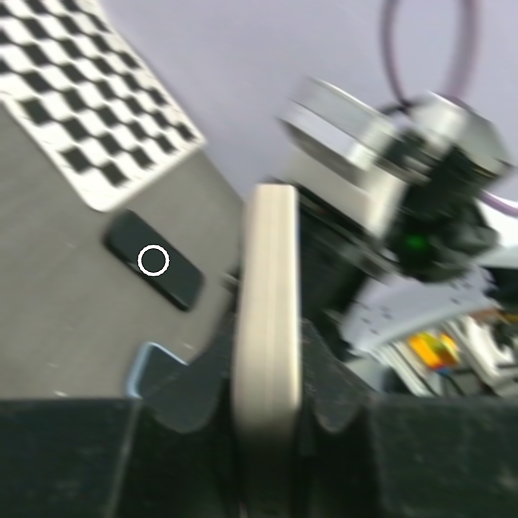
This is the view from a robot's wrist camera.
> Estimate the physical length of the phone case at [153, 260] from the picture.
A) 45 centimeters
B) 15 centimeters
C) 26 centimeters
B
